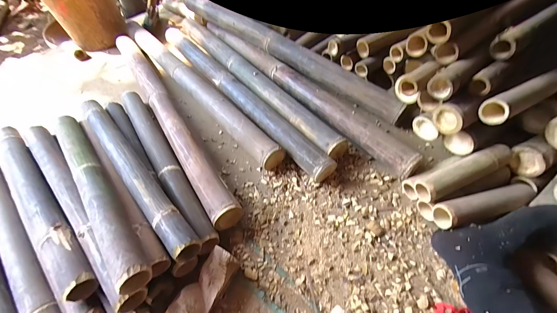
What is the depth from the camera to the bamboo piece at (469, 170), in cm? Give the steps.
Opposite edges: (417, 194), (510, 149)
Physical span across the line of sight ≈ 24.3 cm
Span in pixels = sqrt((510 - 417)^2 + (194 - 149)^2) = 103 px
Focal length ≈ 250 px
Distance from the camera = focal length * physical span / span in pixels = 250 * 24.3 / 103 = 59.0 cm
